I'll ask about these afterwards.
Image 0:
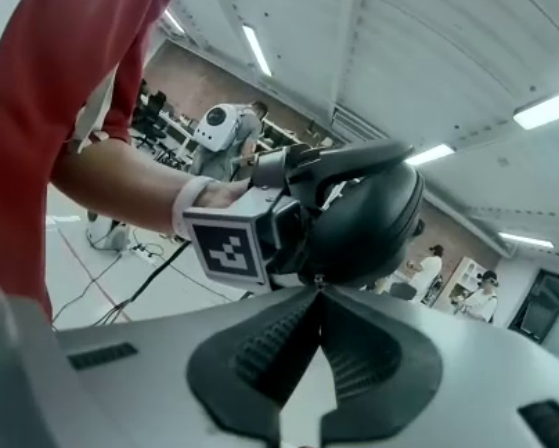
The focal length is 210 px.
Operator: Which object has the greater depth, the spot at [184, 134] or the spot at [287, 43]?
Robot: The spot at [184, 134]
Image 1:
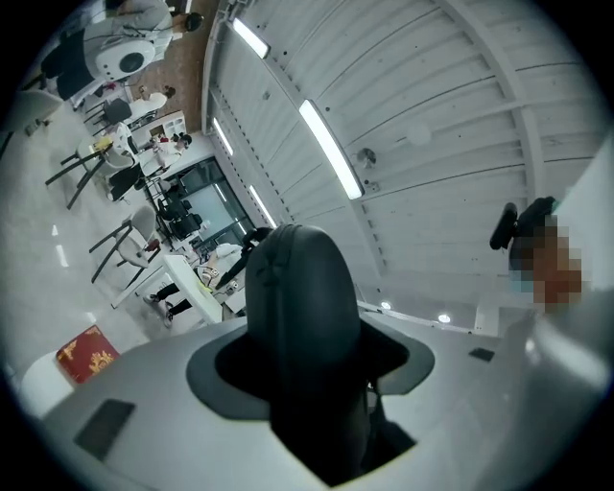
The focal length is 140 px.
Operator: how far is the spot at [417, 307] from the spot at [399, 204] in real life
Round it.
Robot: 196 centimeters
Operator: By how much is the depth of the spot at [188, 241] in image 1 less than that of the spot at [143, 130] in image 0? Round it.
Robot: 70 centimeters
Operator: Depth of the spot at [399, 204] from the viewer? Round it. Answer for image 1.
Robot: 154 centimeters
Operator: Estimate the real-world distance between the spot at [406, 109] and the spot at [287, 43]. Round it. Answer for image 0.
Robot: 211 centimeters
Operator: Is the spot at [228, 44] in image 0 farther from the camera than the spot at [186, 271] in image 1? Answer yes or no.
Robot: Yes
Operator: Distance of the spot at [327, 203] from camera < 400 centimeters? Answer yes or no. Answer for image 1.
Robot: Yes
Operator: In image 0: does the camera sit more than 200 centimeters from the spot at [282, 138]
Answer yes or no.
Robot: Yes
